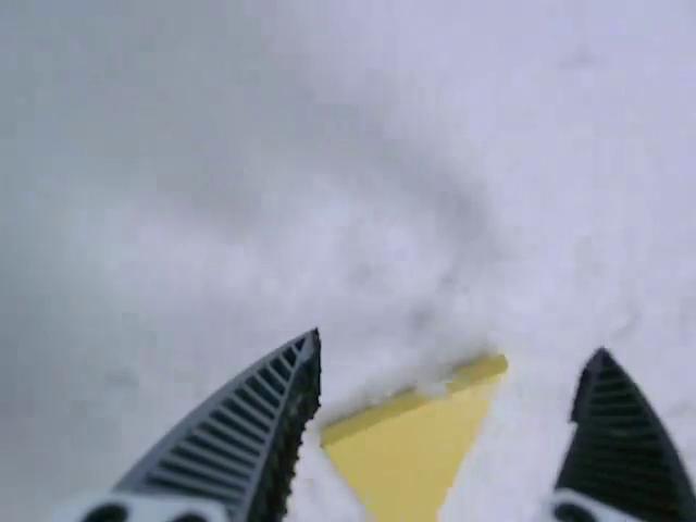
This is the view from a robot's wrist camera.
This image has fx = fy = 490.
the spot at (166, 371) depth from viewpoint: 0.162 m
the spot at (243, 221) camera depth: 0.143 m
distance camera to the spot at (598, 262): 0.149 m
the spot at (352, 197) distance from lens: 0.140 m
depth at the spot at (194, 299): 0.152 m
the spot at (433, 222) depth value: 0.143 m
